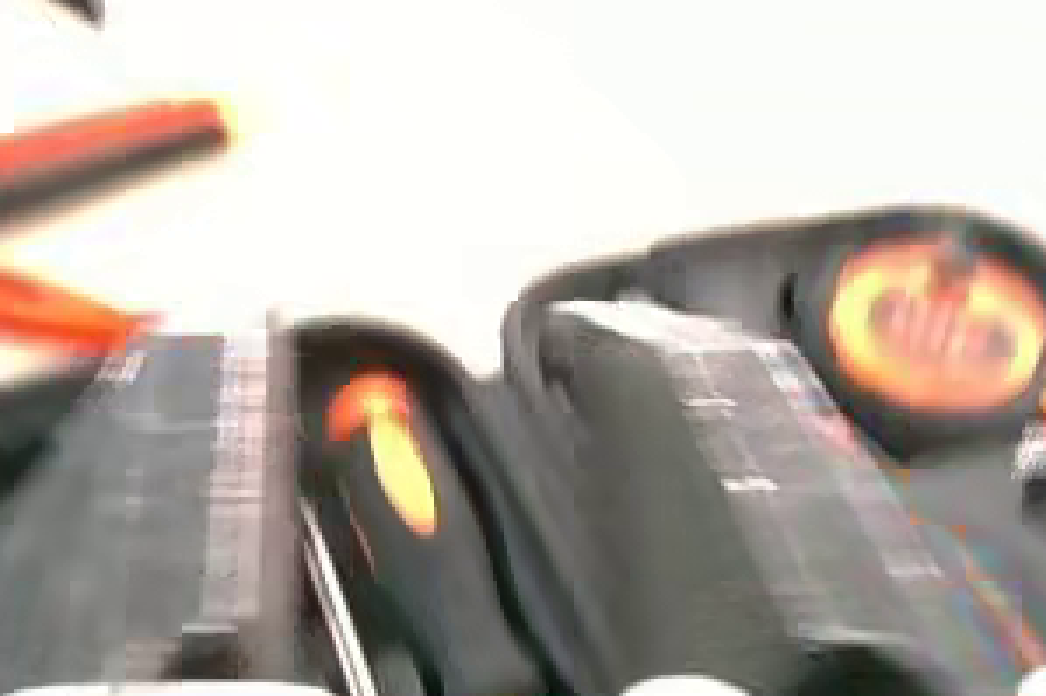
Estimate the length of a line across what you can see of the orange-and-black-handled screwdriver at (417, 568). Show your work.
Actual size ~ 2.3 cm
Edge pixels: (375, 589), (483, 538)
Size in the image = sqrt((483 - 375)**2 + (589 - 538)**2) = 119 px
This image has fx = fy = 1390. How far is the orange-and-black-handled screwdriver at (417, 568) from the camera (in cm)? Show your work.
Distance = focal length * actual size / size in the image = 1390 * 2.3 / 119 = 26.9 cm
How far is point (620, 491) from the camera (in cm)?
8.7
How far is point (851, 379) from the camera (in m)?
0.30
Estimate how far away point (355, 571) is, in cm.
27.9
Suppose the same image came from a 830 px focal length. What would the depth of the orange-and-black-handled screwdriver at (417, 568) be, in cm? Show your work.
Distance = focal length * actual size / size in the image = 830 * 2.3 / 119 = 16.0 cm
